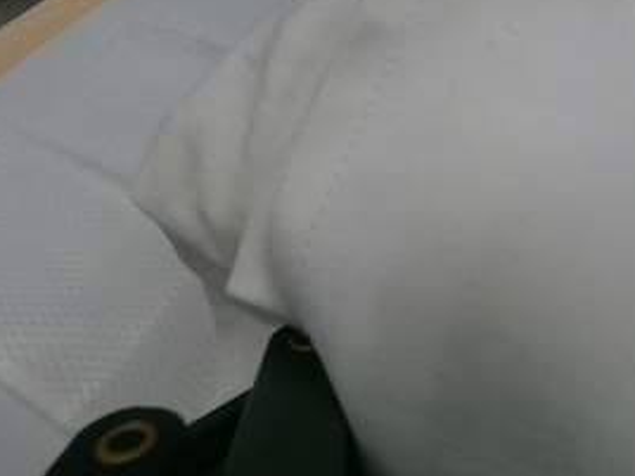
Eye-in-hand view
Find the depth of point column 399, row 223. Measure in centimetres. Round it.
7 cm

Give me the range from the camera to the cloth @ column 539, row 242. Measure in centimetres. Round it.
6 cm

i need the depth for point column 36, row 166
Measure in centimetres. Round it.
36 cm

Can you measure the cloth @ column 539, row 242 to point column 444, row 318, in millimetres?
15 mm

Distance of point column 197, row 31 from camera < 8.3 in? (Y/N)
N

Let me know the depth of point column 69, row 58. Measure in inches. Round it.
17 in

